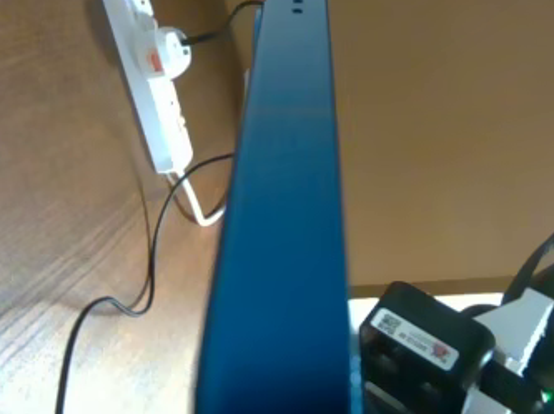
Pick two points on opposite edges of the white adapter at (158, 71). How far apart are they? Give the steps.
Actual size ≈ 6.5 cm
Edge pixels: (128, 81), (189, 63)
Size in pixels = sqrt((189 - 128)^2 + (81 - 63)^2) = 64 px
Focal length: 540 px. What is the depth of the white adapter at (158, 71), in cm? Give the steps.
Depth = focal length * actual size / size in pixels = 540 * 6.5 / 64 = 54.8 cm
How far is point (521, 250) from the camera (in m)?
0.952
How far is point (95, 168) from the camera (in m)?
0.480
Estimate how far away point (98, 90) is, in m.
0.504
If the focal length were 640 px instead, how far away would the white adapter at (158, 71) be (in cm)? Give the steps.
Depth = focal length * actual size / size in pixels = 640 * 6.5 / 64 = 65.0 cm
